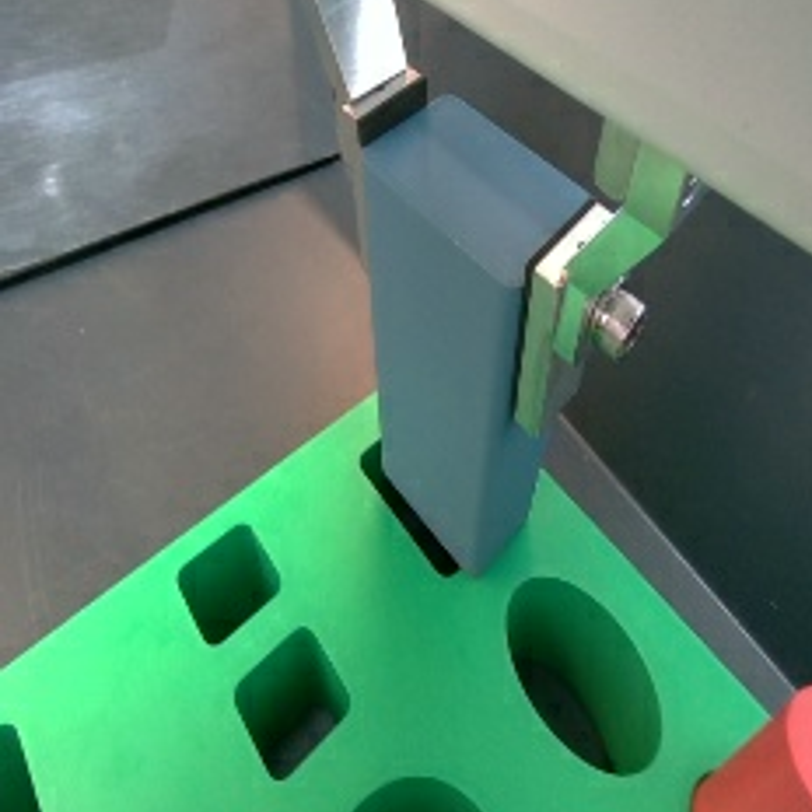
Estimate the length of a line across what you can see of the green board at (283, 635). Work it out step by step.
Actual size ≈ 20.6 cm
Opposite edges: (50, 635), (691, 635)
Apparent size = 691 − 50 = 641 px
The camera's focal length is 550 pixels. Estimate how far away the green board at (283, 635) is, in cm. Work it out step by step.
Depth = focal length × actual size ÷ apparent size = 550 × 20.6 ÷ 641 = 17.7 cm
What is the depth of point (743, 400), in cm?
22.7
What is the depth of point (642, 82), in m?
0.07
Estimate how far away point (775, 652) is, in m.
0.23
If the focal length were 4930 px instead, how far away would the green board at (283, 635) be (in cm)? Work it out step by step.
Depth = focal length × actual size ÷ apparent size = 4930 × 20.6 ÷ 641 = 158.4 cm
